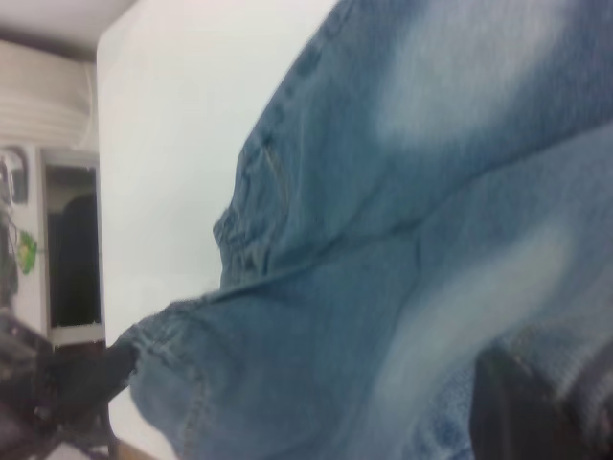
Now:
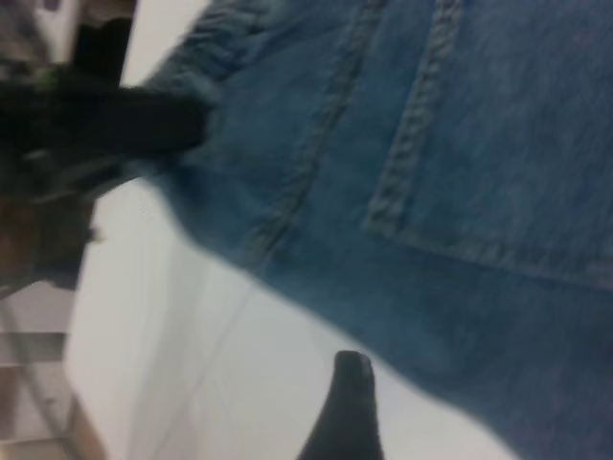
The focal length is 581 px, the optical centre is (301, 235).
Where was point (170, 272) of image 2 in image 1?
[169, 303]
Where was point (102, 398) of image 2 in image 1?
[145, 425]
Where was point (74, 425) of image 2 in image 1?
out of view
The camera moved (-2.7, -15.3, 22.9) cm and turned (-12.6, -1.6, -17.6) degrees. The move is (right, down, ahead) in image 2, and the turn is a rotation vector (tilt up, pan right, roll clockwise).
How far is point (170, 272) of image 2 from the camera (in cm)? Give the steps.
Match in image 1: (169, 303)
Lens distortion: small
With the camera's turn undone = (169, 303) rotated by (12.6, 1.6, 17.6) degrees = (190, 136)
Shift in y = 136 − 272 = -136 px
Pixels from centre = 136 − 235 = -99 px
Depth = (focal length × move down − pixels from centre × move ahead) / shift = (581 × (-15.3) − (-99) × 22.9) / (-136) = (-8889.3 − (-2267.1)) / (-136) = -6622.2 / (-136) = 48.7 cm
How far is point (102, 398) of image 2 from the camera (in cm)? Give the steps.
Match in image 1: (145, 425)
Lens distortion: small
With the camera's turn undone = (145, 425) rotated by (12.6, 1.6, 17.6) degrees = (139, 242)
Shift in y = 242 − 398 = -156 px
Pixels from centre = 242 − 235 = 7 px
Depth = (focal length × move down − pixels from centre × move ahead) / shift = (581 × (-15.3) − 7 × 22.9) / (-156) = (-8889.3 − 160.3) / (-156) = -9049.6 / (-156) = 58.0 cm
